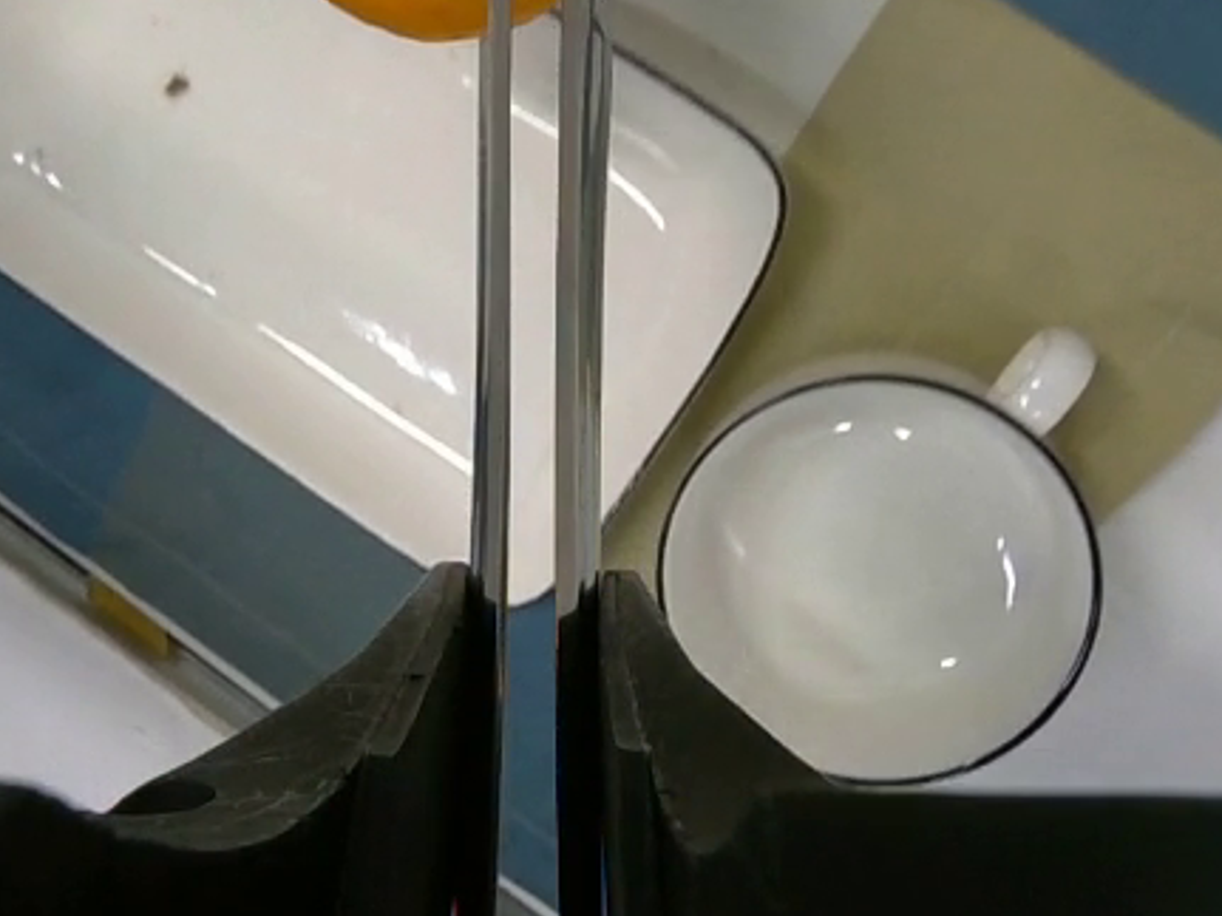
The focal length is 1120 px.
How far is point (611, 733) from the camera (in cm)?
8.9
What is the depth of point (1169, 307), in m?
0.281
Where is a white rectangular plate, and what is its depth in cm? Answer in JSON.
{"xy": [211, 165], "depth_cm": 34.2}
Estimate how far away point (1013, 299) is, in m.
0.293
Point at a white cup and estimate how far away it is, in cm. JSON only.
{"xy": [880, 571], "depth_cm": 31.2}
